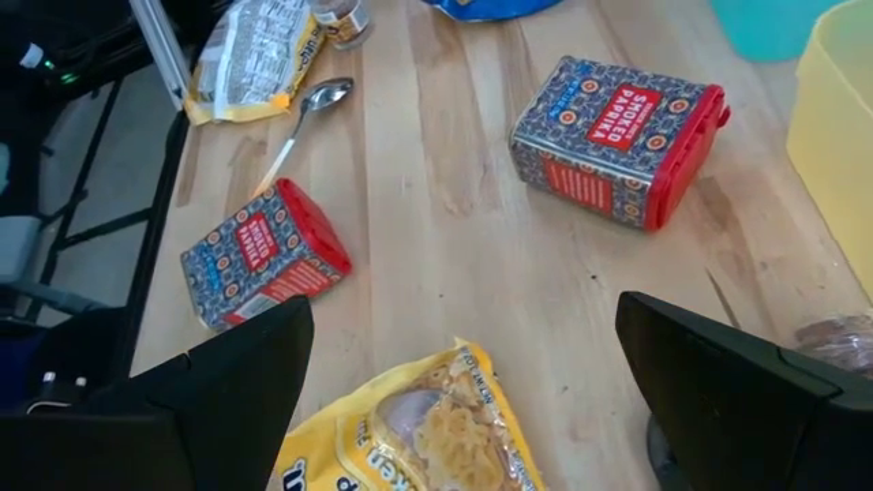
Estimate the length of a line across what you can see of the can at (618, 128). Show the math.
Real size ≈ 7.2 cm
Edges: (586, 207), (642, 72)
Apparent size = sqrt((642 - 586)^2 + (207 - 72)^2) = 146 px
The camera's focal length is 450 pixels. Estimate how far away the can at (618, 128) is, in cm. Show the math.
Distance = focal length * real size / apparent size = 450 * 7.2 / 146 = 22.2 cm
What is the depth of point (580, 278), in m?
0.229
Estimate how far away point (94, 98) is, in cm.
255.1
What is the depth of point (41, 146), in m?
2.375
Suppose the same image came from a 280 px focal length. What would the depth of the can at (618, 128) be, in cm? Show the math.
Distance = focal length * real size / apparent size = 280 * 7.2 / 146 = 13.8 cm
